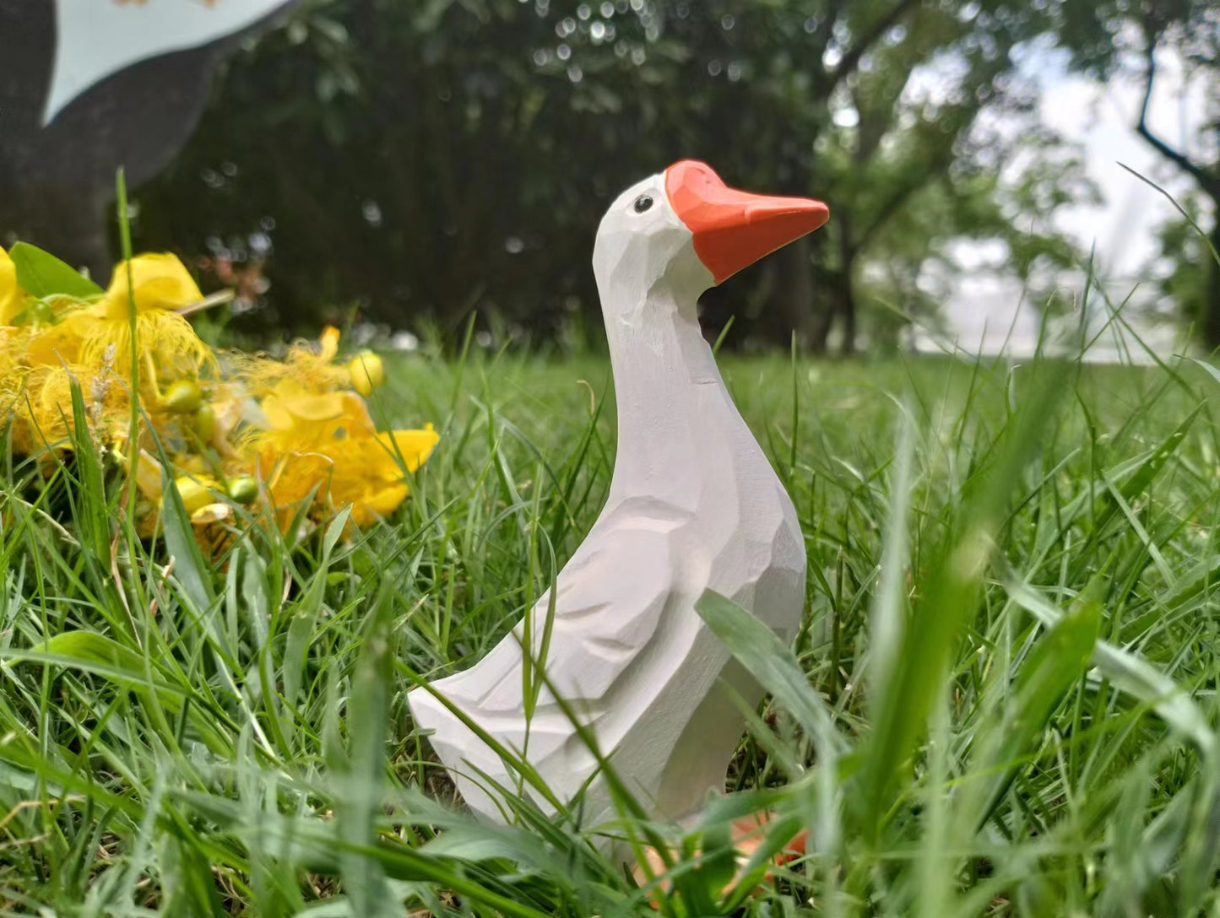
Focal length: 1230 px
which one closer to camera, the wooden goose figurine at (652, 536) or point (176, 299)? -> the wooden goose figurine at (652, 536)
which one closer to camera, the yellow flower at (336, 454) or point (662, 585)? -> point (662, 585)
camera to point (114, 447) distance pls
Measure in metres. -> about 0.248m
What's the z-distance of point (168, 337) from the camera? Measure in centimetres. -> about 25.4cm
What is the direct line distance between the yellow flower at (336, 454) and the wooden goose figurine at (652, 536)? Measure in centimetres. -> about 10.5cm
